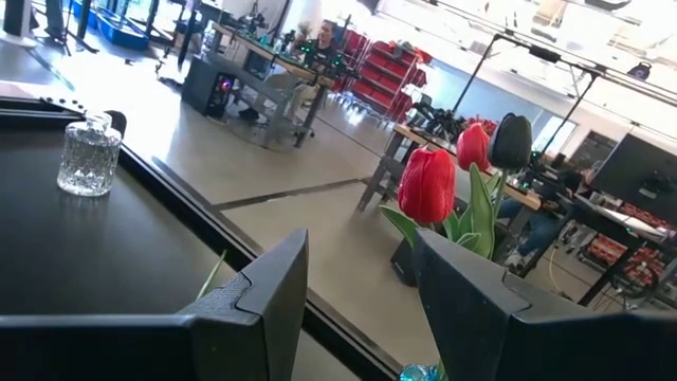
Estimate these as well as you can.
Input: Tell the distance of the fingers tips to the red tulip at column 428, row 184. (Unit: mm)
Output: 94 mm
Input: In this picture, how far from the camera is the green leaf at column 405, row 227, in mm?
Output: 213 mm
Input: How far left or right of the fingertips is the green leaf at column 405, row 227, in mm?
Output: 32 mm right
